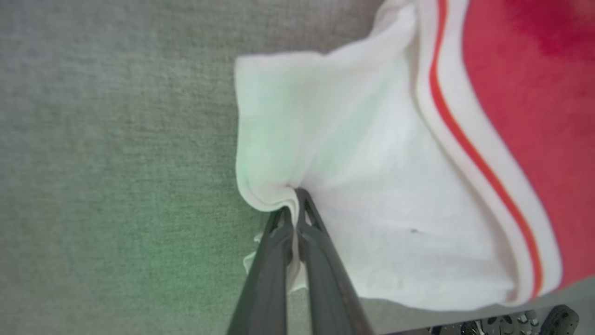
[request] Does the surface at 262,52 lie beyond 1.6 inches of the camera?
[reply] yes
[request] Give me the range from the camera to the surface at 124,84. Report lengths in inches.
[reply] 2.8 inches
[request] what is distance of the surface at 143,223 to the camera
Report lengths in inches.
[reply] 3.4 inches
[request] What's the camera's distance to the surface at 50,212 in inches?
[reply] 3.1 inches
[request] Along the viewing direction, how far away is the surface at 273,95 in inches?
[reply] 3.0 inches
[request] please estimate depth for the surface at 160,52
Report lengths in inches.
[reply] 2.7 inches
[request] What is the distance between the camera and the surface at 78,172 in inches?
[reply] 3.0 inches
